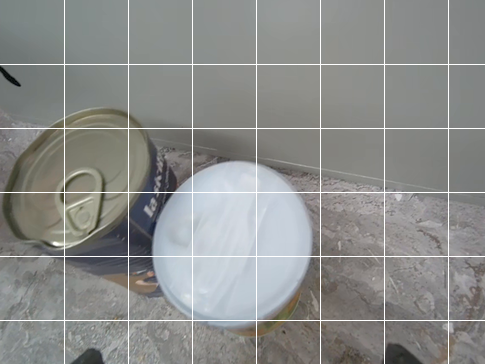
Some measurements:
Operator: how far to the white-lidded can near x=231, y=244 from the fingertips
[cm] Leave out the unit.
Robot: 4.5
